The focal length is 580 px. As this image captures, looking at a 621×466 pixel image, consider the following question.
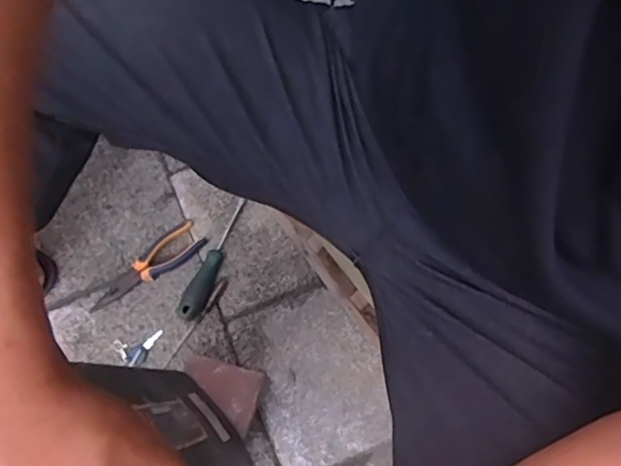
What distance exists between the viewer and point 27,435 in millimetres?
172

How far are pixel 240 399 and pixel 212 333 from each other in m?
0.116

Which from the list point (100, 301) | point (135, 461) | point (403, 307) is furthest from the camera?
point (100, 301)

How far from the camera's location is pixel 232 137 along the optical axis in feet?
1.671

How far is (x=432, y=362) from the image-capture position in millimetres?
452

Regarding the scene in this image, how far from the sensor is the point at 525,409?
1.373 feet

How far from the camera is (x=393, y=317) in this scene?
0.484 metres

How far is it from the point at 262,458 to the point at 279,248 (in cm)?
30.0

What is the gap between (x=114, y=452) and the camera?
191 millimetres

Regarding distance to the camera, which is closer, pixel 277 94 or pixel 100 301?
pixel 277 94

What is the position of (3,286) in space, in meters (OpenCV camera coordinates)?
(-0.092, 0.016, 0.173)

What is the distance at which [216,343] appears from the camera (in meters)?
0.843

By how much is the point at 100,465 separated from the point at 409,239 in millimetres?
318

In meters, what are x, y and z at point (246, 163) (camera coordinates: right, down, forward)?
(-0.058, -0.063, 0.520)

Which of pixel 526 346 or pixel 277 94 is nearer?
pixel 526 346

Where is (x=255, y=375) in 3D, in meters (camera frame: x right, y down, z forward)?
(-0.076, 0.195, 0.789)

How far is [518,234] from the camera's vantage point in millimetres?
319

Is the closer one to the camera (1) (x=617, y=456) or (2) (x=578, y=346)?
(1) (x=617, y=456)

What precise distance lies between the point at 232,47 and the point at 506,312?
31.3cm

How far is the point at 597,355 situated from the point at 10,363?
0.403m

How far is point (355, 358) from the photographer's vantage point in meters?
0.842

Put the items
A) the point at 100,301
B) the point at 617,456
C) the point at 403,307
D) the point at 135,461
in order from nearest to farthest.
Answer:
the point at 135,461 < the point at 617,456 < the point at 403,307 < the point at 100,301

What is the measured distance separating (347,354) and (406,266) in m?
0.404
